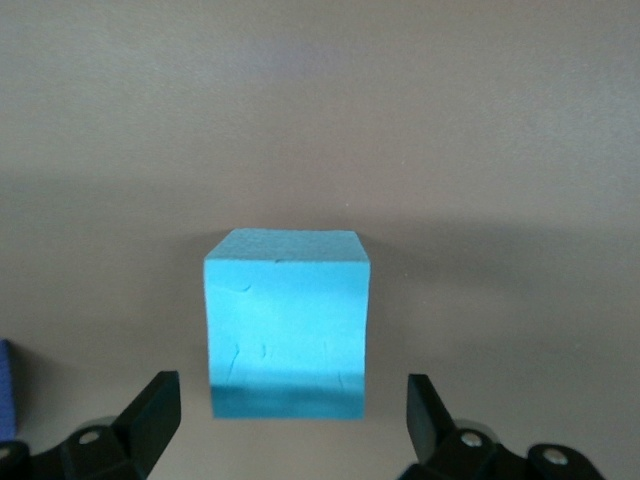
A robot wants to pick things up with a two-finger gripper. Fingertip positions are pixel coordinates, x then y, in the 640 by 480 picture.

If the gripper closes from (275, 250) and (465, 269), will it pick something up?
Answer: No

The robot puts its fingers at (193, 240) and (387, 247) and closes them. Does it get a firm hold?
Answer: Yes

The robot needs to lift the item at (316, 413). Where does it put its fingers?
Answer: [[199, 311], [383, 311]]

